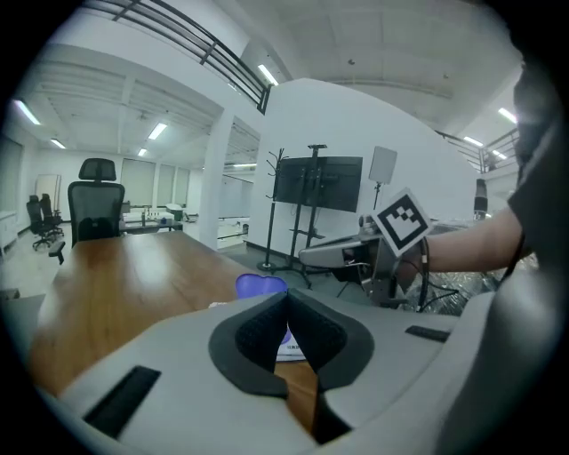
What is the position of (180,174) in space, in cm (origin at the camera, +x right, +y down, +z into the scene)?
(-435.4, -210.5, 451.7)

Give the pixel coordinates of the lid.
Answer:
[260, 283]

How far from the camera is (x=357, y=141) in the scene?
1.699 metres

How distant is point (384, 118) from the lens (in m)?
1.474

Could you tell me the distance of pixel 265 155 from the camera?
239.3 centimetres

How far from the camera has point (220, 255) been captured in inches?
20.08

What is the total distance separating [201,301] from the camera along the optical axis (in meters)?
0.251

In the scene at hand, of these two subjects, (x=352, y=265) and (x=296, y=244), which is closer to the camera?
(x=352, y=265)

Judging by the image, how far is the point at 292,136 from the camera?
2120mm

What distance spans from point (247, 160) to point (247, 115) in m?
2.779

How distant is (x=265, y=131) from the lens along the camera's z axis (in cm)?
237.4

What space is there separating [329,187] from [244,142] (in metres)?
2.945

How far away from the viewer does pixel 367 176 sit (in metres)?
1.700

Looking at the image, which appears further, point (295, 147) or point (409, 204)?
point (295, 147)

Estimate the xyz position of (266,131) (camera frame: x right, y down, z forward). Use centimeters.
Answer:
(-38.7, -190.1, 236.2)

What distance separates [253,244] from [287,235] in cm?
80.2

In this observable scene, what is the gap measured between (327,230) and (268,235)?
88.2 centimetres

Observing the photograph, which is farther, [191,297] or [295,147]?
[295,147]
